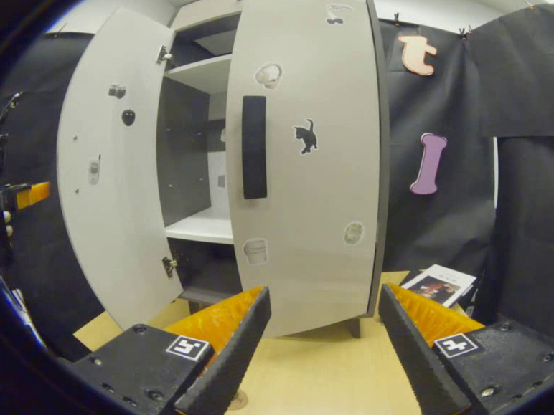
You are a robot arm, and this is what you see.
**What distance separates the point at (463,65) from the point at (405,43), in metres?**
0.324 m.

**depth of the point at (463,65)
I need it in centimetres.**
60.5 cm.

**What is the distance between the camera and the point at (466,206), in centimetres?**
77.6 cm.

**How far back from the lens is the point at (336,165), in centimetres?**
35.2 cm.

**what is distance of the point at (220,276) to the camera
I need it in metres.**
0.665 m.

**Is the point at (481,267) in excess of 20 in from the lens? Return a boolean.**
True

